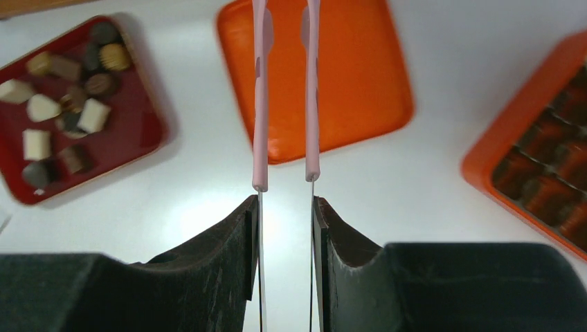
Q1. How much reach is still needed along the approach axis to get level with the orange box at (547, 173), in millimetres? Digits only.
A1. 94

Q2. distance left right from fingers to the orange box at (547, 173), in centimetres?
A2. right by 24.1

